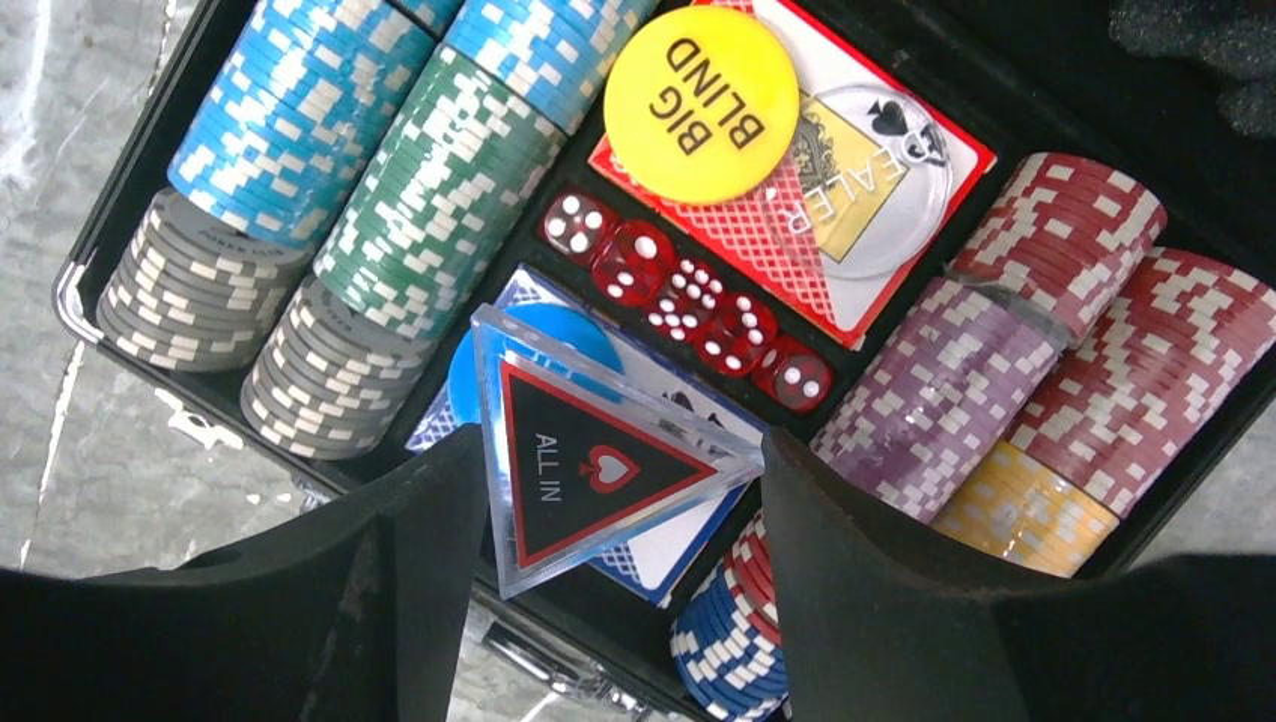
Tell me how wide the small translucent red dice seen at (x=790, y=375) is. In m, please. No need to be exact. Just the number.
=> 0.02
What is the true 3D distance from the yellow button seen at (x=701, y=83) to the small translucent red dice seen at (x=790, y=375) in m? No need to be exact. Just the number.
=> 0.08
